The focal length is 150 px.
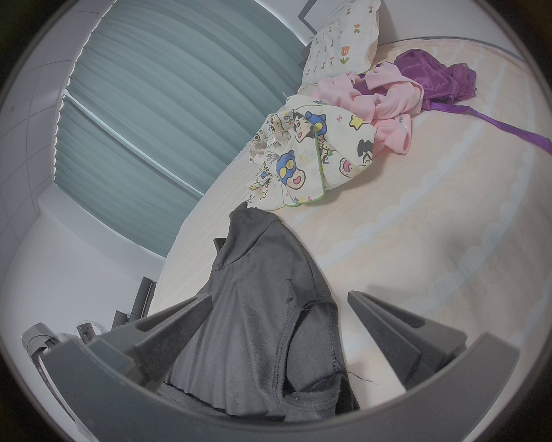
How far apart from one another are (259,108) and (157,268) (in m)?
2.68

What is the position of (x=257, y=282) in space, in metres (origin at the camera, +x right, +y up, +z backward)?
(-0.025, -0.080, -0.187)

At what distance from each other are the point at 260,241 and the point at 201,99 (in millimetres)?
1475

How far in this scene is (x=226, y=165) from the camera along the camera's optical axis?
4.723ft

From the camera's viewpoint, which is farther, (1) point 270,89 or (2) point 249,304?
(1) point 270,89

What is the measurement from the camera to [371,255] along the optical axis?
11.4 centimetres

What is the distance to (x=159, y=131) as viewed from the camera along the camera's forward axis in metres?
1.07

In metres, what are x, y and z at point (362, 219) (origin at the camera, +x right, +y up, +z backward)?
(0.087, 0.001, -0.136)

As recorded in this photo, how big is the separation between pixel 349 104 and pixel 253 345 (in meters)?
0.32

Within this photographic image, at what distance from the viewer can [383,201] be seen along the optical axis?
128 mm

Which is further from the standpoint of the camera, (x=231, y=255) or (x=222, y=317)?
(x=231, y=255)

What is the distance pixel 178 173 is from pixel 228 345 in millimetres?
1701

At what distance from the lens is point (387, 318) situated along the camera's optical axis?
2.02 inches

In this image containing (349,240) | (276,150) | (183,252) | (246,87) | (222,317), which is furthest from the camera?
(246,87)

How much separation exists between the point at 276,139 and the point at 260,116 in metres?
1.26

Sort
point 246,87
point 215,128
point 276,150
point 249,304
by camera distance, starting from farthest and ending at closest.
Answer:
point 215,128 → point 246,87 → point 276,150 → point 249,304

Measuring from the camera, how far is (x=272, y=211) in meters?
0.27

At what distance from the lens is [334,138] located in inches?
6.15

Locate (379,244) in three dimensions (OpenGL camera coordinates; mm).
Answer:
(90, -20, -113)

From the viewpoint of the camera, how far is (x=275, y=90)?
1.06 metres

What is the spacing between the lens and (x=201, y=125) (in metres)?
1.14

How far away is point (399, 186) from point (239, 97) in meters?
1.46

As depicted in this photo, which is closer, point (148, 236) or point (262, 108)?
point (262, 108)
